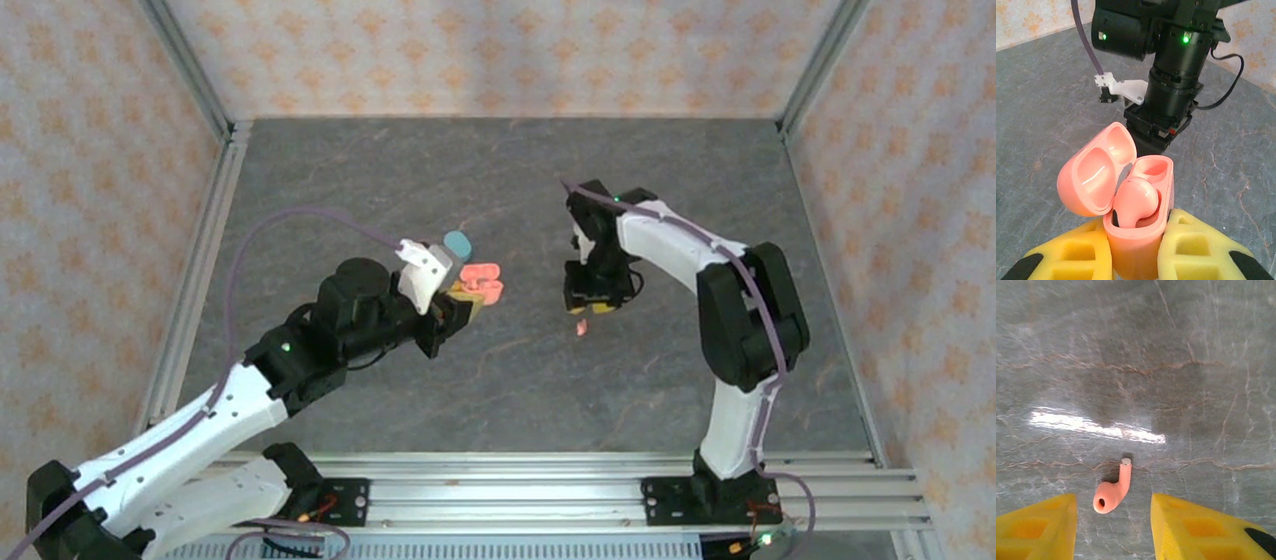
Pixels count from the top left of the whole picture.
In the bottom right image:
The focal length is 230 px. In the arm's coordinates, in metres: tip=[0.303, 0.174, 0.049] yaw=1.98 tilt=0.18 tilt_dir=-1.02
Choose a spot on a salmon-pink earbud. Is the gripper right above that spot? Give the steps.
Salmon-pink earbud: pixel (1112, 493)
Spot straight below the gripper: (1125, 456)
Offset right in the picture ≈ -0.005 m
Offset up in the picture ≈ -0.016 m
Picture right, in the arm's axes = (cos(yaw), sin(yaw)) = (cos(1.98), sin(1.98)) = (-0.398, 0.917)
Picture up, in the arm's axes = (-sin(yaw), cos(yaw)) = (-0.917, -0.398)
Move = offset right × picture right + offset up × picture up = -0.005 × (-0.398, 0.917) + (-0.016) × (-0.917, -0.398) = (0.017, 0.002) m
Goal = tip + move = (0.303, 0.174) + (0.017, 0.002) = (0.320, 0.176) m
Distance to move = √(0.017² + 0.002²) = 0.017 m
Lined up (within 0.02 m)? 0.017 < 0.02, so yes
